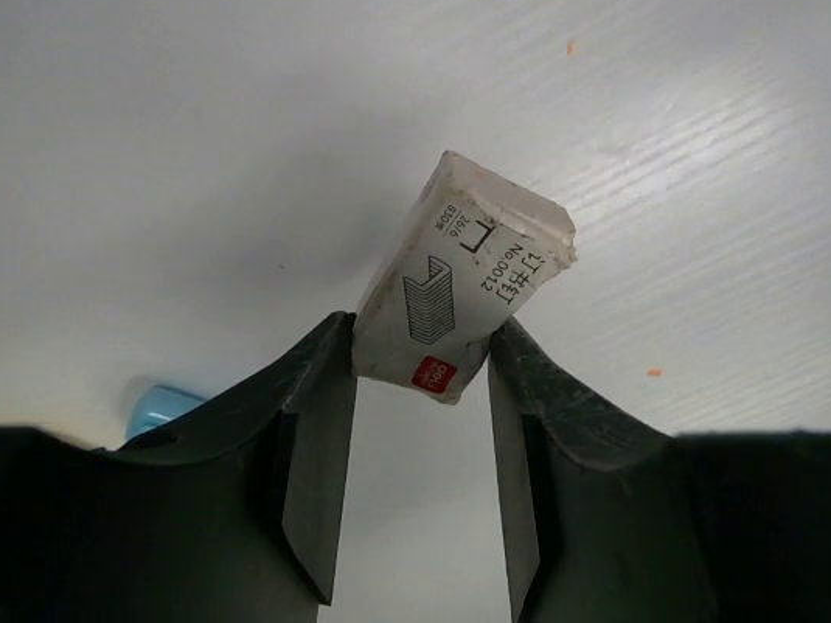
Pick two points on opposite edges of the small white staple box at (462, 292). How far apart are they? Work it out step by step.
Actual size ≈ 2.8 cm
Edge pixels: (392, 252), (507, 317)
Size in the image = √((507 − 392)² + (317 − 252)²) = 132 px
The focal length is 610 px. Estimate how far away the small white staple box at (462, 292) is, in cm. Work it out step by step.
Distance from the camera = focal length × actual size ÷ size in the image = 610 × 2.8 ÷ 132 = 12.9 cm
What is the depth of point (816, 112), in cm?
18.8
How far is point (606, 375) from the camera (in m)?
0.22
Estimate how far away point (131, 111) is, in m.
0.17
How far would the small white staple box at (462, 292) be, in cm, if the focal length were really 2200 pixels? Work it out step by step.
Distance from the camera = focal length × actual size ÷ size in the image = 2200 × 2.8 ÷ 132 = 46.7 cm
